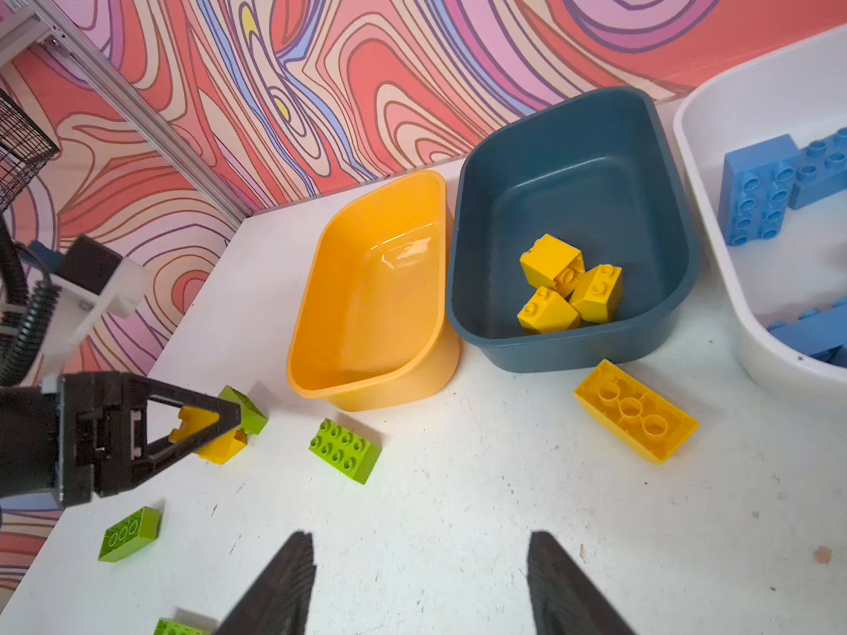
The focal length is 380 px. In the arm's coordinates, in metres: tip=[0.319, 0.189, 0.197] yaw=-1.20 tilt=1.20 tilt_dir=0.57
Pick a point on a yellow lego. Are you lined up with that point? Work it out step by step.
Yellow lego: pixel (633, 412)
Where the gripper would land if lowered vertically: (556, 615)
Gap right in the image ≈ 0.074 m
Gap up in the image ≈ 0.092 m
Image right, in the arm's axes = (cos(yaw), sin(yaw)) = (cos(-1.20), sin(-1.20)) = (0.362, -0.932)
Image up, in the arm's axes = (-sin(yaw), cos(yaw)) = (0.932, 0.362)
Move = gap right × image right + gap up × image up = 0.074 × (0.362, -0.932) + 0.092 × (0.932, 0.362) = (0.113, -0.036) m
New position = tip + move = (0.319, 0.189) + (0.113, -0.036) = (0.432, 0.153) m
Distance to move = √(0.113² + (-0.036)²) = 0.119 m
Lined up (within 0.02 m)? 0.119 ≥ 0.02, so no
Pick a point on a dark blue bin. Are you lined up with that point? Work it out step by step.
Dark blue bin: pixel (572, 174)
Where the gripper would land if lowered vertically: (556, 615)
Gap right in the image ≈ 0.105 m
Gap up in the image ≈ 0.343 m
Image right, in the arm's axes = (cos(yaw), sin(yaw)) = (cos(-1.20), sin(-1.20)) = (0.362, -0.932)
Image up, in the arm's axes = (-sin(yaw), cos(yaw)) = (0.932, 0.362)
Move = gap right × image right + gap up × image up = 0.105 × (0.362, -0.932) + 0.343 × (0.932, 0.362) = (0.358, 0.026) m
New position = tip + move = (0.319, 0.189) + (0.358, 0.026) = (0.677, 0.215) m
Distance to move = √(0.358² + 0.026²) = 0.359 m
Lined up (within 0.02 m)? 0.359 ≥ 0.02, so no
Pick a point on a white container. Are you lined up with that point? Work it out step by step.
White container: pixel (783, 83)
Where the gripper would land if lowered vertically: (556, 615)
Gap right in the image ≈ 0.244 m
Gap up in the image ≈ 0.286 m
Image right, in the arm's axes = (cos(yaw), sin(yaw)) = (cos(-1.20), sin(-1.20)) = (0.362, -0.932)
Image up, in the arm's axes = (-sin(yaw), cos(yaw)) = (0.932, 0.362)
Move = gap right × image right + gap up × image up = 0.244 × (0.362, -0.932) + 0.286 × (0.932, 0.362) = (0.355, -0.124) m
New position = tip + move = (0.319, 0.189) + (0.355, -0.124) = (0.674, 0.065) m
Distance to move = √(0.355² + (-0.124)²) = 0.376 m
Lined up (within 0.02 m)? 0.376 ≥ 0.02, so no
